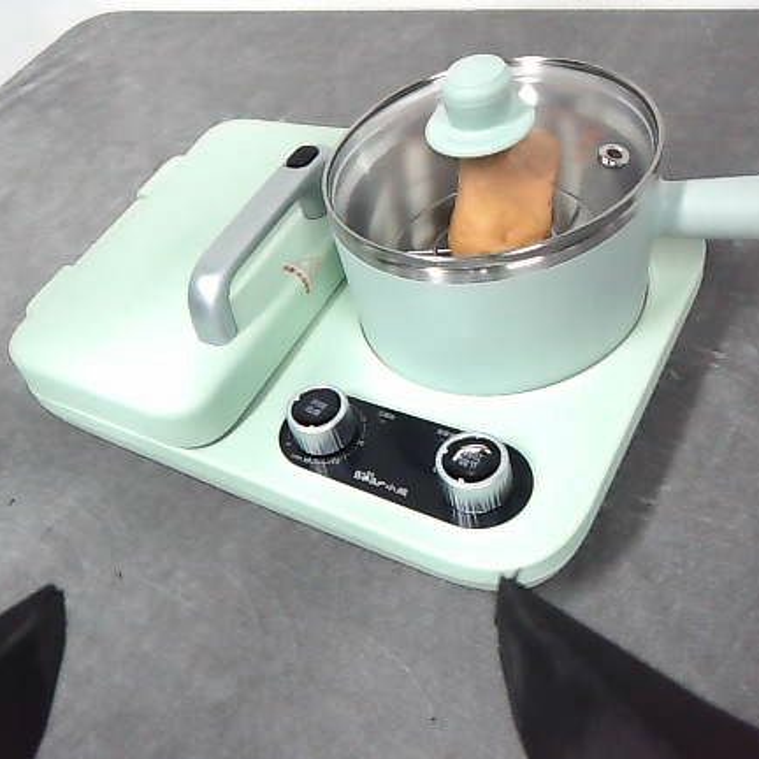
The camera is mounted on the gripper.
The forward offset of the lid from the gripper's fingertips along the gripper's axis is 273 mm.
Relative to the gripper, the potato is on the right.
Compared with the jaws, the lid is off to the right.
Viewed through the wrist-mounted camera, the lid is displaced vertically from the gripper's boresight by 56 mm up.
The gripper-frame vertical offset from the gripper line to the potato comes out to 35 mm up.
